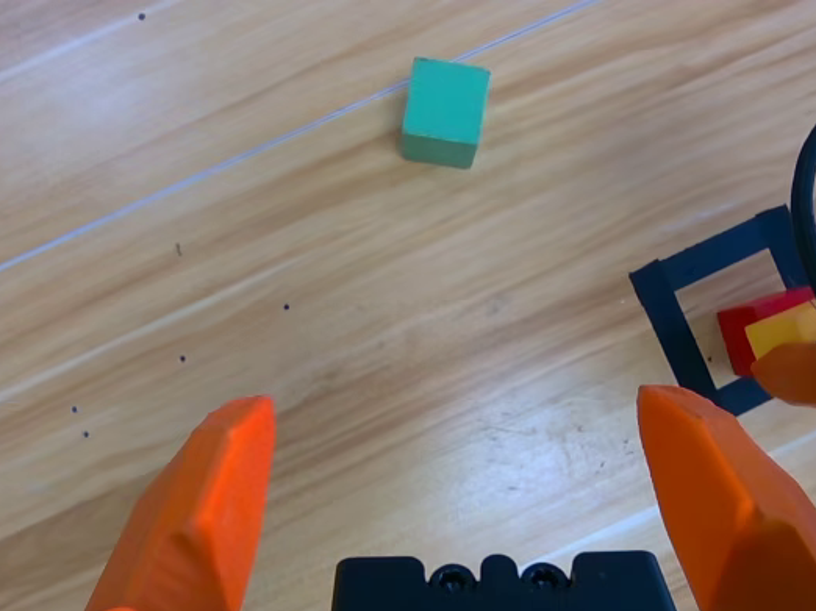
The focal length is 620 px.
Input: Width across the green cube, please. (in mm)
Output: 39 millimetres.
